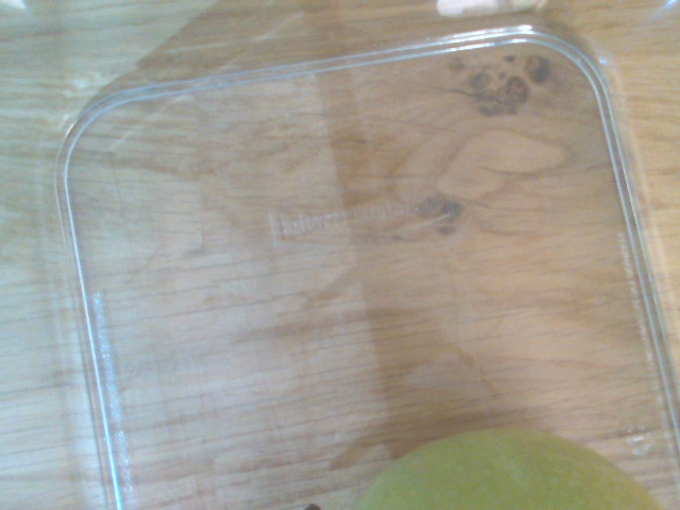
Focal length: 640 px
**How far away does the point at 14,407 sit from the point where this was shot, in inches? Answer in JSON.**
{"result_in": 6.5}

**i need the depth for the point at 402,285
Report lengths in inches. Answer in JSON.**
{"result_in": 6.9}

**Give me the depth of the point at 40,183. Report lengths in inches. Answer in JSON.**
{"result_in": 6.7}

